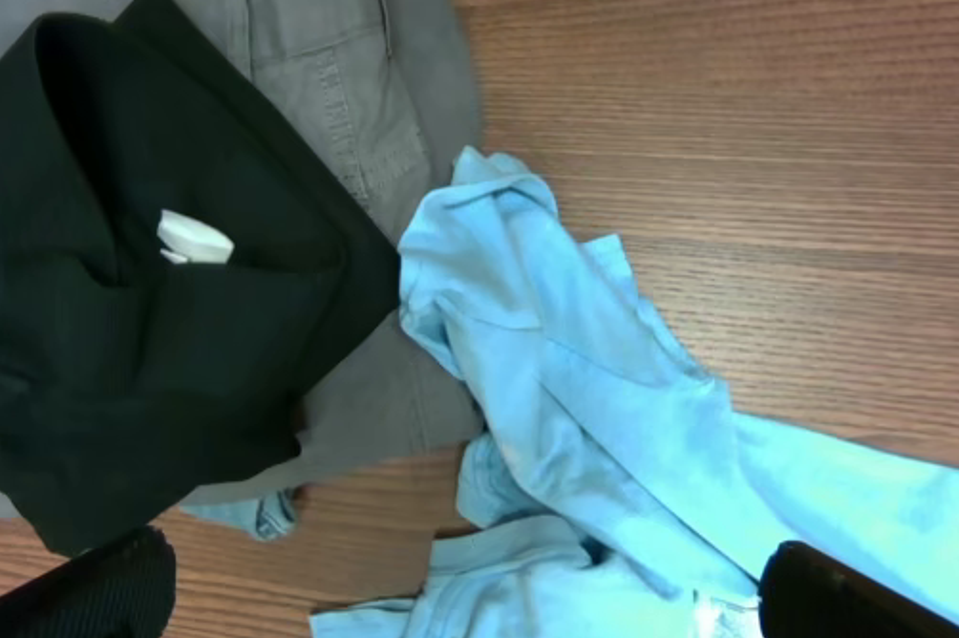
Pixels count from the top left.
Prompt: If a pan meant to centre the black garment at column 107, row 369 went the right way but far too far, which edge of the view would the black garment at column 107, row 369 drift toward, right or left?
Response: right

Prompt: Tapping the fabric at column 688, row 482 on its left edge sends it which way, away from the centre or toward the centre of the image?
Response: away from the centre

